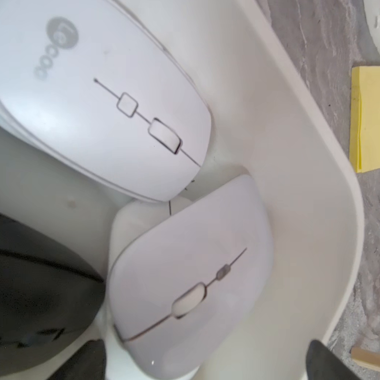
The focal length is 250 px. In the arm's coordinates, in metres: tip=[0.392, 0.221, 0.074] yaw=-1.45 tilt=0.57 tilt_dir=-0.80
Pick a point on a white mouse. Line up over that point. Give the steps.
White mouse: pixel (81, 99)
Spot straight below the gripper: (201, 345)
Error right in the image ~ -0.039 m
Error up in the image ~ 0.088 m
Image right, in the arm's axes = (cos(yaw), sin(yaw)) = (cos(-1.45), sin(-1.45)) = (0.121, -0.993)
Image up, in the arm's axes = (-sin(yaw), cos(yaw)) = (0.993, 0.121)
Move = error right * image right + error up * image up = -0.039 * (0.121, -0.993) + 0.088 * (0.993, 0.121) = (0.083, 0.049) m
New position = tip + move = (0.392, 0.221) + (0.083, 0.049) = (0.475, 0.270) m
Distance to move = sqrt(0.083**2 + 0.049**2) = 0.096 m
Already lined up (within 0.02 m)? 0.096 >= 0.02, so no
